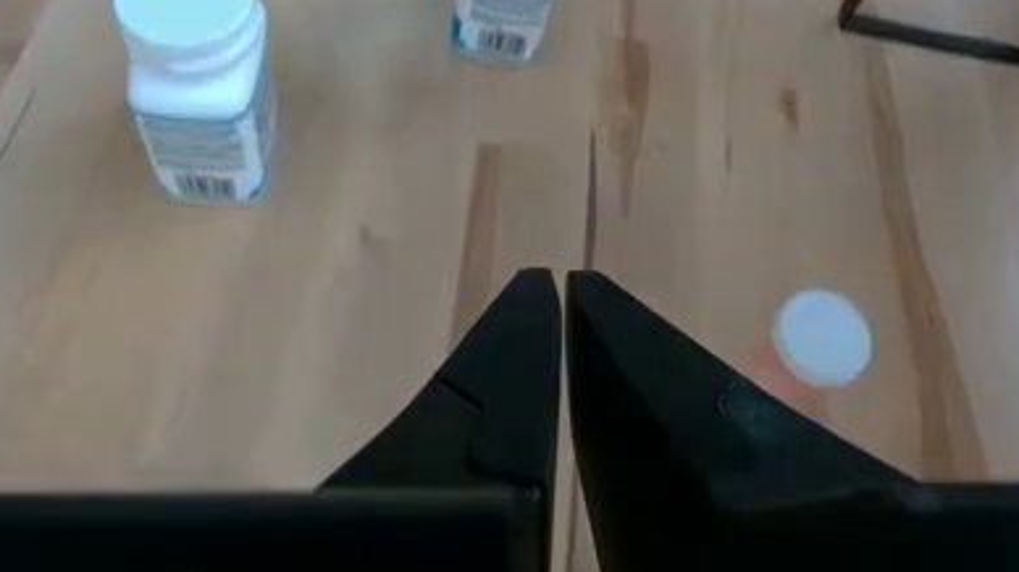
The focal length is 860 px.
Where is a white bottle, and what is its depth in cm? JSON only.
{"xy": [190, 9], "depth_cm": 24.1}
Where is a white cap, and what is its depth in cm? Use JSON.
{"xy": [825, 345], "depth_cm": 23.5}
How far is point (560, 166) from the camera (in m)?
0.330
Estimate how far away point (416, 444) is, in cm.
6.4
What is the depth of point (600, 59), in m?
0.361
